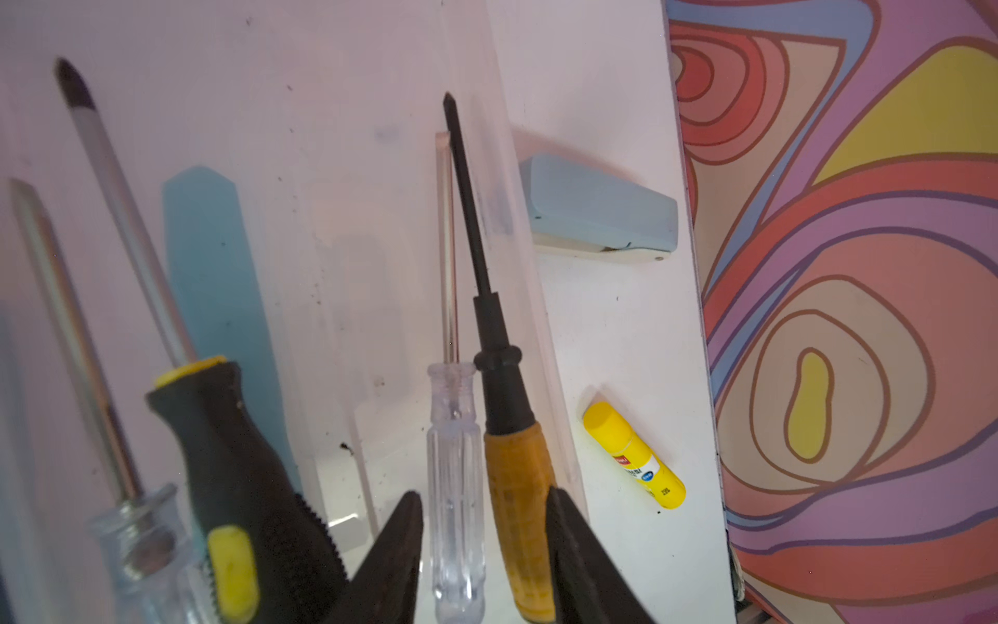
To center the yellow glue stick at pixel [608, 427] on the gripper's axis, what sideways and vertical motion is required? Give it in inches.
3.7 in to the right / 3.7 in down
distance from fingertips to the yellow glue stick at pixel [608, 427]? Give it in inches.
7.2 in
